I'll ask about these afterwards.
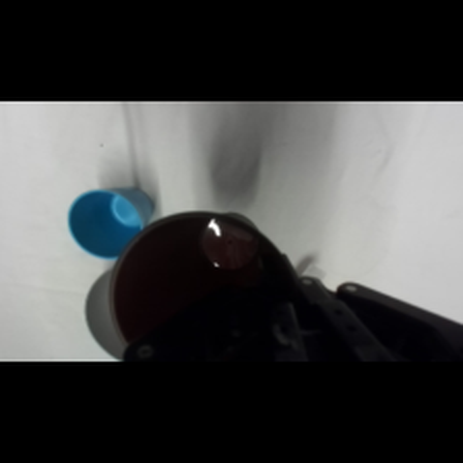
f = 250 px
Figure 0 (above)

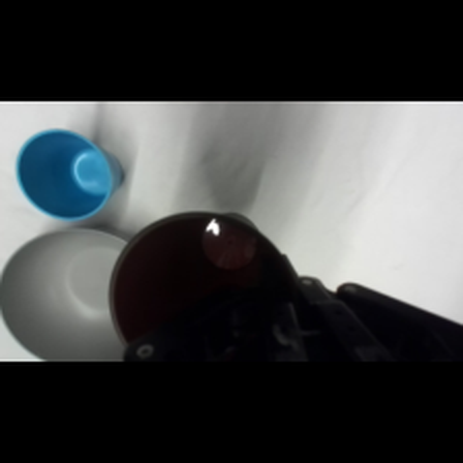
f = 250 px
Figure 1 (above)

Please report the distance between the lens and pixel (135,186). That's 309mm.
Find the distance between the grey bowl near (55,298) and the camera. Roughly 317mm from the viewpoint.
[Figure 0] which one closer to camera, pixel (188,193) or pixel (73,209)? It's pixel (73,209).
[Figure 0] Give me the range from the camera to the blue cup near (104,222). Its depth is about 324mm.
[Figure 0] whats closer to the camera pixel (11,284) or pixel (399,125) Pixel (399,125) is closer to the camera.
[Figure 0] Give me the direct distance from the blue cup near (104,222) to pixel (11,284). Around 205mm.
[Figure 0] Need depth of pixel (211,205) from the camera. Approximately 342mm.
